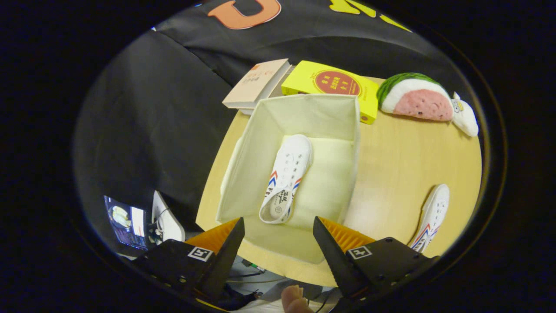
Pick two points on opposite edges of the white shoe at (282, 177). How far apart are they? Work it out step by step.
Actual size ≈ 6.6 cm
Endpoints: (271, 173), (298, 184)
Apparent size = √((298 − 271)² + (184 − 173)²) = 29 px
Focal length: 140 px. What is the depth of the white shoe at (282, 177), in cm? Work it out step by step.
Distance = focal length × actual size / apparent size = 140 × 6.6 / 29 = 31.9 cm
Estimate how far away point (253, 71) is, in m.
0.43
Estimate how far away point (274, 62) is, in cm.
40.8
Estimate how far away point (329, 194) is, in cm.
28.4
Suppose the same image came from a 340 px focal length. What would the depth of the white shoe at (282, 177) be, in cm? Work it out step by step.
Distance = focal length × actual size / apparent size = 340 × 6.6 / 29 = 77.4 cm
